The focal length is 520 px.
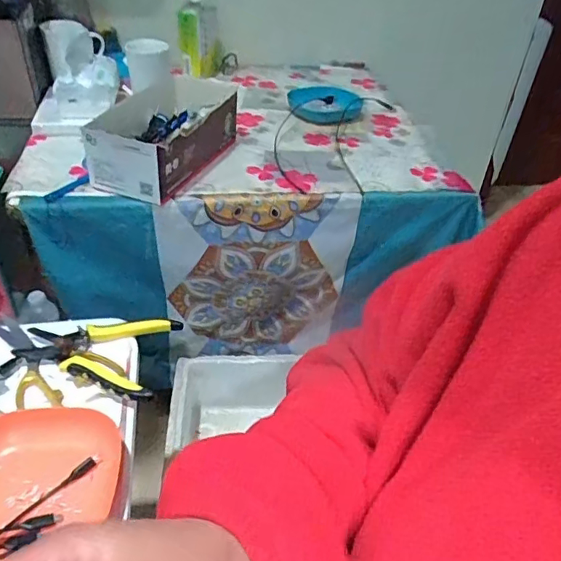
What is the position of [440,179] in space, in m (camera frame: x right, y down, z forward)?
(0.262, -0.165, 0.861)

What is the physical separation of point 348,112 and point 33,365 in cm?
73.3

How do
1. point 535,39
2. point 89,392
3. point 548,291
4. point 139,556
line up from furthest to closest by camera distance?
point 535,39 > point 89,392 > point 548,291 > point 139,556

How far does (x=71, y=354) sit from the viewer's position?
1.791ft

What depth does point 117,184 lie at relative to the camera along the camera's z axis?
748 millimetres

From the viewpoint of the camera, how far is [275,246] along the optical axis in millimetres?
850

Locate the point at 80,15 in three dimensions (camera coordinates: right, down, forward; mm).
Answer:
(-398, -526, 1041)

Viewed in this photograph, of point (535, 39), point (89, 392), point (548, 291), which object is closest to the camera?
point (548, 291)

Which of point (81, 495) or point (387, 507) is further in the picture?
point (81, 495)

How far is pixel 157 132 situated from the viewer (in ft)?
2.72

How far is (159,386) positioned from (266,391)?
0.715 feet

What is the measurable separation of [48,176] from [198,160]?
0.747ft

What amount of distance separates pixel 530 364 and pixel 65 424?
39.0cm

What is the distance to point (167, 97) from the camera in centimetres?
91.6

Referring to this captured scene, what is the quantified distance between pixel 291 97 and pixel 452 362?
833 mm

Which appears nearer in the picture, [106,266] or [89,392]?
[89,392]

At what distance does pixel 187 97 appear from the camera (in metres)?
0.90

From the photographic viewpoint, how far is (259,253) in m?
0.86

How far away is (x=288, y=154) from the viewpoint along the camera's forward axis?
0.88 meters

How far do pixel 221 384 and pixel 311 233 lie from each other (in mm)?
386

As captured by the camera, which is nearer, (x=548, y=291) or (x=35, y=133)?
(x=548, y=291)

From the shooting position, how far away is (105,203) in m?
0.75

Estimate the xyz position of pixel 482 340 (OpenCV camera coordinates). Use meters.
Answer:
(0.104, 0.031, 0.269)
